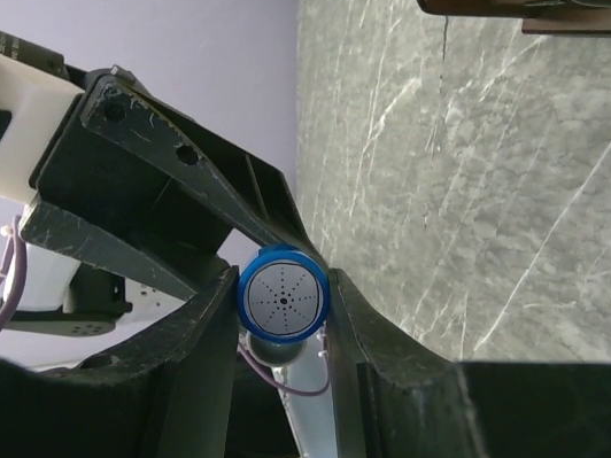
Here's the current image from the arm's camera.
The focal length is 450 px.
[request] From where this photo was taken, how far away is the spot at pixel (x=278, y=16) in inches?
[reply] Approx. 33.0 in.
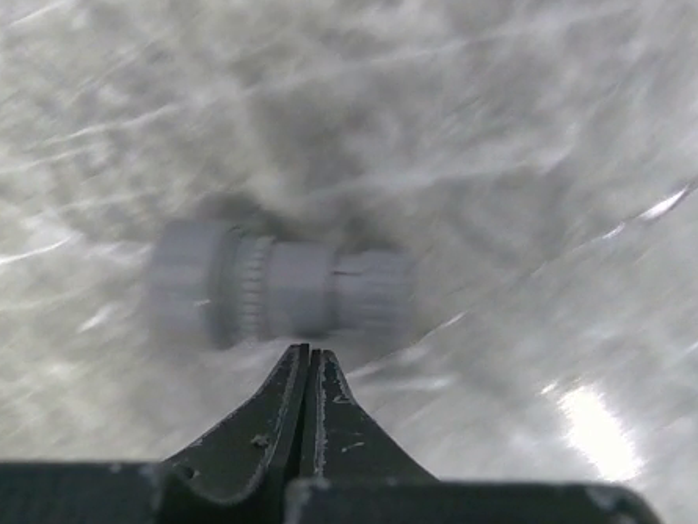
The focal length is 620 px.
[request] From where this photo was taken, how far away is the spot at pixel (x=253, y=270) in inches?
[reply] Approx. 5.9 in.
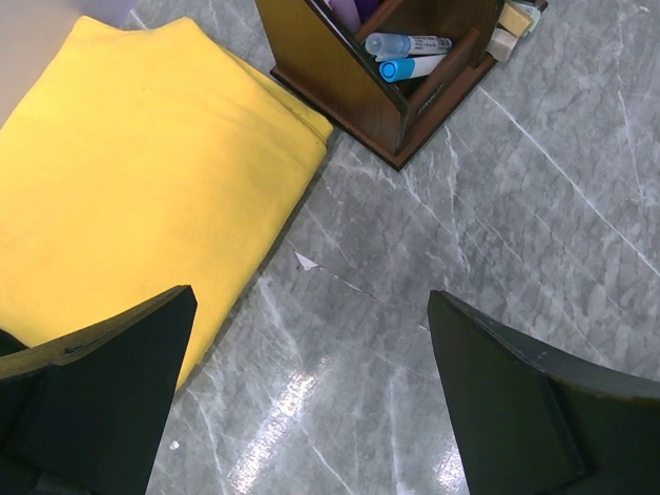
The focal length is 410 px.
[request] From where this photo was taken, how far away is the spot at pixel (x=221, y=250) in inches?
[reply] Approx. 12.5 in.
